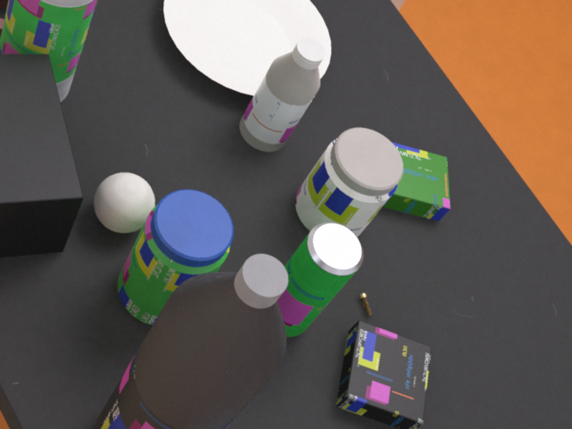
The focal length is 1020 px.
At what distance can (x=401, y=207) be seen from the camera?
3.644ft

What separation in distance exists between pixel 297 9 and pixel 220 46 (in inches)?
4.64

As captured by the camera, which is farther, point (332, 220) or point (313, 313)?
point (332, 220)

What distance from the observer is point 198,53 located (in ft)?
3.671

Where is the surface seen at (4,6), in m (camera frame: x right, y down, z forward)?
(-0.292, -0.216, 1.064)

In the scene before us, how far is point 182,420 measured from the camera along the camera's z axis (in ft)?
2.338

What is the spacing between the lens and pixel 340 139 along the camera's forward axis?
0.996 metres

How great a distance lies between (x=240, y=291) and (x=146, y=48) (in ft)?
1.785

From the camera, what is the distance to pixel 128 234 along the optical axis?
977 millimetres

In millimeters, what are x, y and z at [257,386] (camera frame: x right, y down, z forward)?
(-19, 114, 679)

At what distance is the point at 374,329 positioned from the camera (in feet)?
3.249

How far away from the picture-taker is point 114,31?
1104 millimetres

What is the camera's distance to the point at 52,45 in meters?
0.937

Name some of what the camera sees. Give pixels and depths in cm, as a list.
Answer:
- ball (124, 202): 93.2 cm
- plate (242, 36): 116.5 cm

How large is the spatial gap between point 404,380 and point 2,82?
0.459m

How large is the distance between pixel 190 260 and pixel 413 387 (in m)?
0.271

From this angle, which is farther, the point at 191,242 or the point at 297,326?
the point at 297,326

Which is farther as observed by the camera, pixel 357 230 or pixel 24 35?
pixel 357 230
